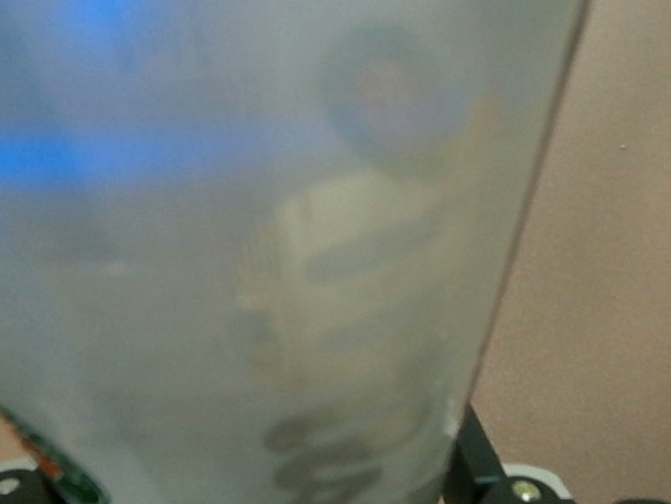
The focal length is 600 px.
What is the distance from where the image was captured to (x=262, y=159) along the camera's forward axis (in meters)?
0.099

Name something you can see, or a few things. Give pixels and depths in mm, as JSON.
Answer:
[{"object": "can", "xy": [211, 194], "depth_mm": 95}]

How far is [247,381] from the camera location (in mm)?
90

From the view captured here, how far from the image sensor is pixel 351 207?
107 mm

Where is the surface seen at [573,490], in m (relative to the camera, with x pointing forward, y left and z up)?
(0.173, -0.067, -0.067)

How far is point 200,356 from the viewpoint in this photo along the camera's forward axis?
3.58 inches

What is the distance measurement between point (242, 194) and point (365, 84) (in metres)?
0.038

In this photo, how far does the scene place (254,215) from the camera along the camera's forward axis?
0.317 ft

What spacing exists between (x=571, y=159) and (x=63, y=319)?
228 mm

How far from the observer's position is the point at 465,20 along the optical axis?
5.74 inches

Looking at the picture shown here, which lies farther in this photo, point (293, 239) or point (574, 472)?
point (574, 472)

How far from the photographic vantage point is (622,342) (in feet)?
0.668

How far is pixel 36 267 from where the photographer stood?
93 mm

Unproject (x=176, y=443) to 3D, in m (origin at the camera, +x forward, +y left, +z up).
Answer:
(0.106, 0.028, -0.034)

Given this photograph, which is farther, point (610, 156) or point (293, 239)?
point (610, 156)

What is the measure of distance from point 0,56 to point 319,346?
0.247 ft

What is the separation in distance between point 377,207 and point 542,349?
0.117 meters
